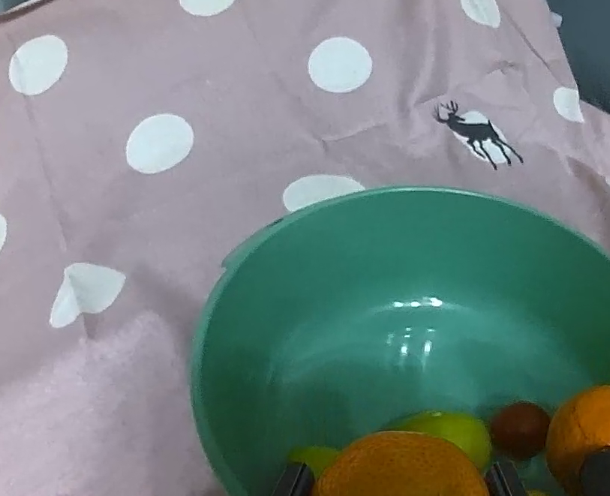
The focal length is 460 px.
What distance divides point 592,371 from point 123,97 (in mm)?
475

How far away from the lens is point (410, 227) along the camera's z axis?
0.247m

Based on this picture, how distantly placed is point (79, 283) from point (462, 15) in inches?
18.48

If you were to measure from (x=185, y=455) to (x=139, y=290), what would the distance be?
0.135 meters

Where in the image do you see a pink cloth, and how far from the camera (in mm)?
(106, 142), 429 mm

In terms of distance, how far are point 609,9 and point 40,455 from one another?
0.815 meters

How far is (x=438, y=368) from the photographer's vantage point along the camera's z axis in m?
0.241

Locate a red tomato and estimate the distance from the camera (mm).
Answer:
(521,427), 186 mm

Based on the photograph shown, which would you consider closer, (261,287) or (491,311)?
(261,287)

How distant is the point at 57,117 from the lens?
0.418 m

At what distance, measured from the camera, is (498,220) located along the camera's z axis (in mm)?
234

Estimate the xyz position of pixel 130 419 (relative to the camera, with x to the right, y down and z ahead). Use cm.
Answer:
(-9.3, 8.1, 21.3)

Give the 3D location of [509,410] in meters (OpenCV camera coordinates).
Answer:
(0.097, 0.076, 0.194)

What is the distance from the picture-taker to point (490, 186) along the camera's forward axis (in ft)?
1.331

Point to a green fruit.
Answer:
[455, 431]

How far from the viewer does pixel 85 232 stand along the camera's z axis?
366 millimetres

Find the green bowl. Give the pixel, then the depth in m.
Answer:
(332, 292), 0.250 m

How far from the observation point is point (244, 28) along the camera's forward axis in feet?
1.554

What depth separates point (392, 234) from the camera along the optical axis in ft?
0.815

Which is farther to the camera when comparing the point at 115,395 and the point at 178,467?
the point at 115,395

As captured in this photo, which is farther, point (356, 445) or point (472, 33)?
point (472, 33)
